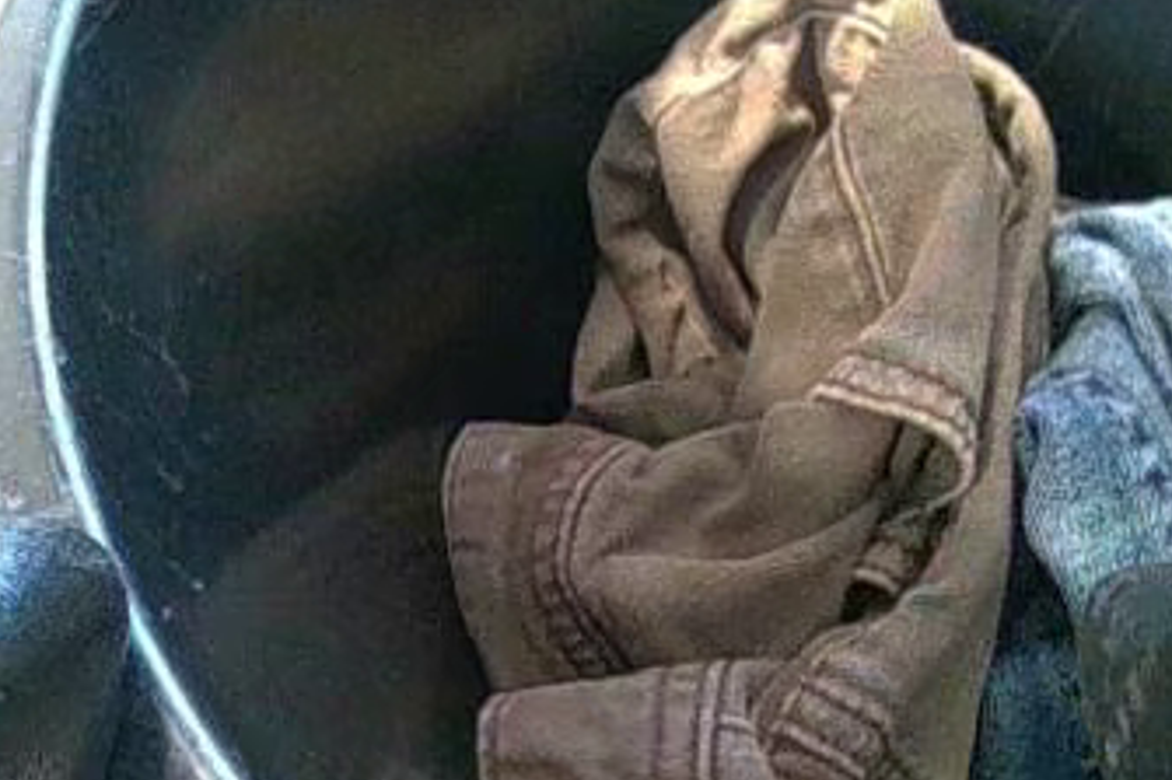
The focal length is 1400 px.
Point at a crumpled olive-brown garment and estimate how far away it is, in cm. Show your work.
Pixel: (746, 477)
Endpoints: (454, 443), (1010, 555)
Span in the image = sqrt((1010 - 454)^2 + (555 - 443)^2) = 567 px
Real span ≈ 9.4 cm
Depth = focal length * real span / span in the image = 1400 * 9.4 / 567 = 23.2 cm
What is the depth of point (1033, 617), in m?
0.229
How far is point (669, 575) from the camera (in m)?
0.227
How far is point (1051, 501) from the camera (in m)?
0.236
